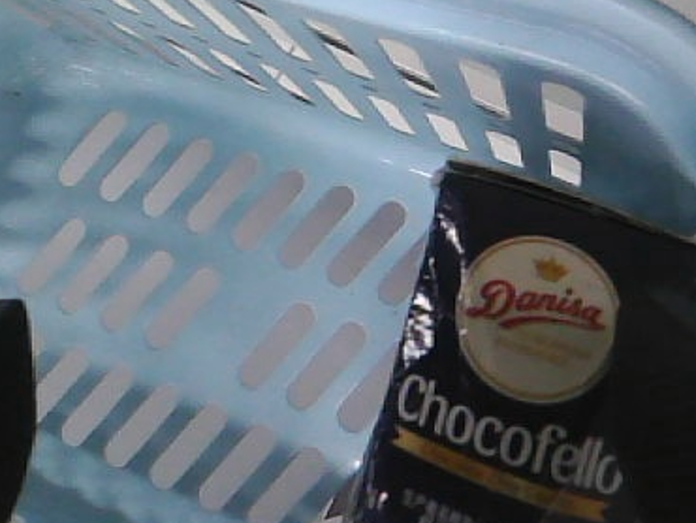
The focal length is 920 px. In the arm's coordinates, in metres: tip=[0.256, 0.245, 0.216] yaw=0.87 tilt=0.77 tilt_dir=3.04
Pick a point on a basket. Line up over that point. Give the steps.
Basket: at (187, 234)
Where the gripper would land: (443, 362)
Gap right in the picture: about -0.149 m
Gap up in the picture: about 0.046 m
Picture right, in the arm's axes = (cos(yaw), sin(yaw)) = (cos(0.87), sin(0.87)) = (0.645, 0.764)
Picture up, in the arm's axes = (-sin(yaw), cos(yaw)) = (-0.764, 0.645)
Move = gap right * picture right + gap up * picture up = -0.149 * (0.645, 0.764) + 0.046 * (-0.764, 0.645) = (-0.131, -0.084) m
Target = tip + move = (0.256, 0.245) + (-0.131, -0.084) = (0.125, 0.161) m
Length of the move = sqrt((-0.131)^2 + (-0.084)^2) = 0.156 m
Lined up before moving (within 0.02 m)? 0.156 >= 0.02, so no
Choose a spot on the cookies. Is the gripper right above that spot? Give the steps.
Cookies: at (527, 441)
Where the gripper would land: (443, 362)
Gap right in the picture: about 0.013 m
Gap up in the picture: about -0.012 m
Picture right, in the arm's axes = (cos(yaw), sin(yaw)) = (cos(0.87), sin(0.87)) = (0.645, 0.764)
Picture up, in the arm's axes = (-sin(yaw), cos(yaw)) = (-0.764, 0.645)
Move = gap right * picture right + gap up * picture up = 0.013 * (0.645, 0.764) + (-0.012) * (-0.764, 0.645) = (0.018, 0.002) m
Target = tip + move = (0.256, 0.245) + (0.018, 0.002) = (0.274, 0.247) m
Length of the move = sqrt(0.018^2 + 0.002^2) = 0.018 m
Lined up (within 0.02 m)? 0.018 < 0.02, so yes
